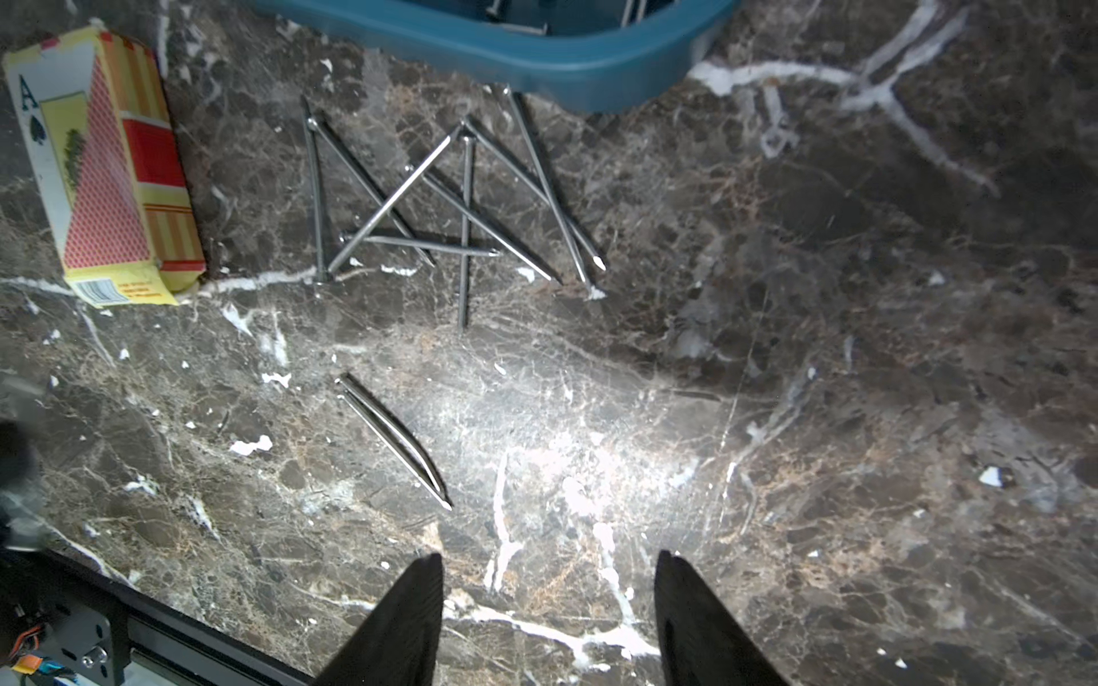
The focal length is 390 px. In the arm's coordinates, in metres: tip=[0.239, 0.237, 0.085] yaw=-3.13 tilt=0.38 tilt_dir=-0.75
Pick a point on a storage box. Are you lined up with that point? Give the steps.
Storage box: pixel (534, 53)
Spot straight below the gripper: (594, 443)
Offset right in the picture ~ -0.005 m
Offset up in the picture ~ 0.109 m
Picture right, in the arm's axes = (cos(yaw), sin(yaw)) = (cos(-3.13), sin(-3.13)) = (-1.000, -0.012)
Picture up, in the arm's axes = (-sin(yaw), cos(yaw)) = (0.012, -1.000)
Move = offset right * picture right + offset up * picture up = -0.005 * (-1.000, -0.012) + 0.109 * (0.012, -1.000) = (0.006, -0.109) m
Target = tip + move = (0.239, 0.237) + (0.006, -0.109) = (0.245, 0.128) m
Distance to move = sqrt(0.006**2 + (-0.109)**2) = 0.109 m
Lined up (within 0.02 m)? 0.109 >= 0.02, so no
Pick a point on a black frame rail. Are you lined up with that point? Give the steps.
Black frame rail: pixel (149, 617)
Spot straight below the gripper: (594, 443)
Offset right in the picture ~ -0.307 m
Offset up in the picture ~ -0.157 m
Picture right, in the arm's axes = (cos(yaw), sin(yaw)) = (cos(-3.13), sin(-3.13)) = (-1.000, -0.012)
Picture up, in the arm's axes = (-sin(yaw), cos(yaw)) = (0.012, -1.000)
Move = offset right * picture right + offset up * picture up = -0.307 * (-1.000, -0.012) + (-0.157) * (0.012, -1.000) = (0.305, 0.161) m
Target = tip + move = (0.239, 0.237) + (0.305, 0.161) = (0.544, 0.398) m
Distance to move = sqrt(0.305**2 + 0.161**2) = 0.345 m
Lined up (within 0.02 m)? 0.345 >= 0.02, so no
